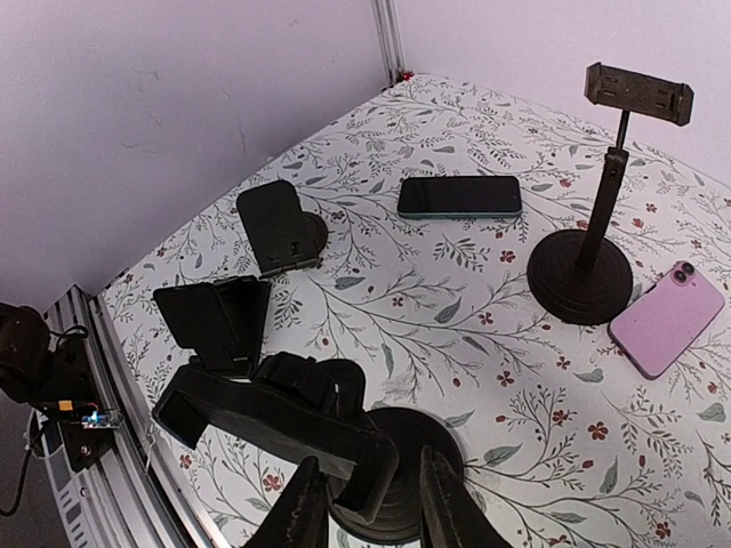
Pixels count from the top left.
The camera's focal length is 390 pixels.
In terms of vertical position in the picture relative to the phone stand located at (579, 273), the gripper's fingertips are further down.
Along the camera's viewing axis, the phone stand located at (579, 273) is 33.5 centimeters out.
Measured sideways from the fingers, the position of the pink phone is 27.5 centimeters right.
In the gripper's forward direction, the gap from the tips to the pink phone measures 17.8 centimeters.
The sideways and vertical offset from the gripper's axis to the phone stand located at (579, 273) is 20.3 centimeters right and 5.7 centimeters down.
